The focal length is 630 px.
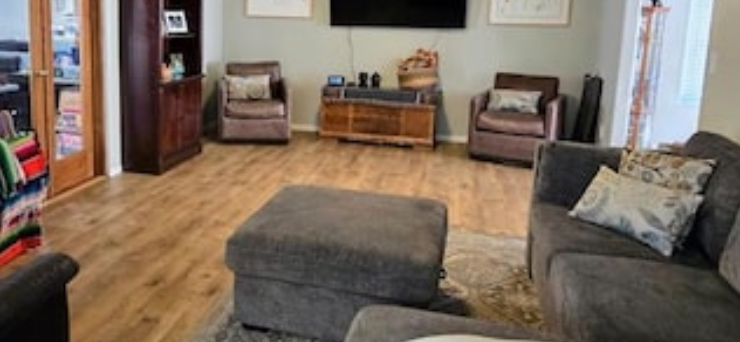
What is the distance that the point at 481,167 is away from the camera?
5.83 m

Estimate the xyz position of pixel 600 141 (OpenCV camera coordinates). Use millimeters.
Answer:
(2041, -295, 6102)

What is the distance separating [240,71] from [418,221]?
13.3ft

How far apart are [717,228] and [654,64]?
12.4ft

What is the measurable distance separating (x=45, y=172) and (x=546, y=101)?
4.60 m

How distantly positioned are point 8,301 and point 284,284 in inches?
45.9

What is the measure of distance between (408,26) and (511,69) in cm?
113

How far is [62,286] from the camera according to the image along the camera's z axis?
1870 mm

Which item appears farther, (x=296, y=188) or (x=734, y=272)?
(x=296, y=188)

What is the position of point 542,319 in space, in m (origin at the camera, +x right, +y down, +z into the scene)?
(0.73, 0.64, 3.01)

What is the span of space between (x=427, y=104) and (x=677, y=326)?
4455 mm

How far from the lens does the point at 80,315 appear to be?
269 cm

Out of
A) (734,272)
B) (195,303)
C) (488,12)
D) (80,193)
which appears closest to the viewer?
(734,272)

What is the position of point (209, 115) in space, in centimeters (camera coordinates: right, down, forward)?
(-182, -62, 689)

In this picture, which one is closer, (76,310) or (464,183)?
(76,310)

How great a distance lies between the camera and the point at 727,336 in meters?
2.06

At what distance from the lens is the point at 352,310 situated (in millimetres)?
2571

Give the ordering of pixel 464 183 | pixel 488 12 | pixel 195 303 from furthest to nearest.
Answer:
pixel 488 12 > pixel 464 183 > pixel 195 303

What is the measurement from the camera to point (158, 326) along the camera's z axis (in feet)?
8.75

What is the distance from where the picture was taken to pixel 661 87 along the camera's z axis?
6.37 m

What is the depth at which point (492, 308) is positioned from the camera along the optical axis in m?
3.10

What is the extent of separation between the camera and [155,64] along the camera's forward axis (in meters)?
4.79

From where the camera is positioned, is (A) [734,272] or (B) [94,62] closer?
(A) [734,272]
